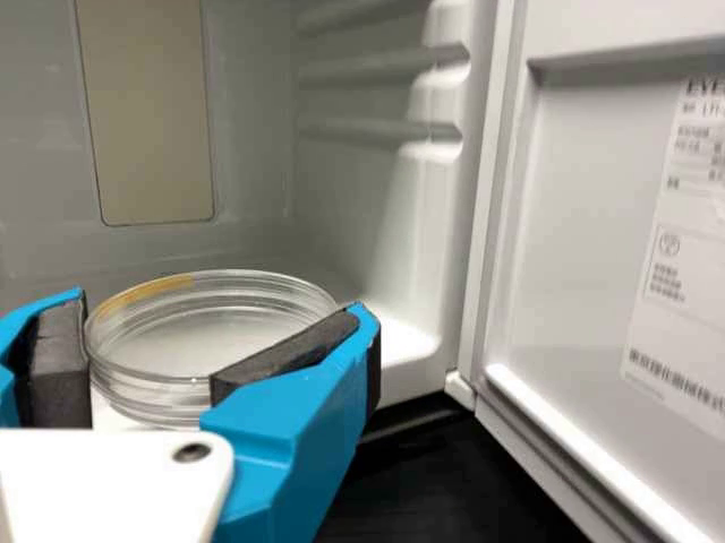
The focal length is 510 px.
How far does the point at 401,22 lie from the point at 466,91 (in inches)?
3.41

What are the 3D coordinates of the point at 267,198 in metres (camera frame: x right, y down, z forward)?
(-0.103, -0.080, 0.580)

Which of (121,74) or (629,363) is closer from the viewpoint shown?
(629,363)

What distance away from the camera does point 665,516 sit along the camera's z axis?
19.9cm

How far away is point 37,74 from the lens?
431 millimetres

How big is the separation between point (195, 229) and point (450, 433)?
1.131 ft

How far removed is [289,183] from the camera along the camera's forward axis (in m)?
0.584

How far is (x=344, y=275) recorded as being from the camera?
0.512 m

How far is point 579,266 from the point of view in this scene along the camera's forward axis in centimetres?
24.5

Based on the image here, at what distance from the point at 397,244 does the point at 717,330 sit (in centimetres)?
25.3

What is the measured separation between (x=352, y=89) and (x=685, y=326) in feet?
1.107

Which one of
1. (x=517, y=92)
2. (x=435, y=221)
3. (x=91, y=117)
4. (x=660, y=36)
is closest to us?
(x=660, y=36)

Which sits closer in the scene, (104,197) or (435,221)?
(435,221)

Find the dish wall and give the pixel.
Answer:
(211,338)

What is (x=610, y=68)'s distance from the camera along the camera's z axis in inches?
8.54

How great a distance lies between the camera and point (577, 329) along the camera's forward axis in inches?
9.88

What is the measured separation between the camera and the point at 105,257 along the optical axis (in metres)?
0.523

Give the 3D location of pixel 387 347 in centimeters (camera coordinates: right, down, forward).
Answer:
(2.2, 5.9, 37.6)
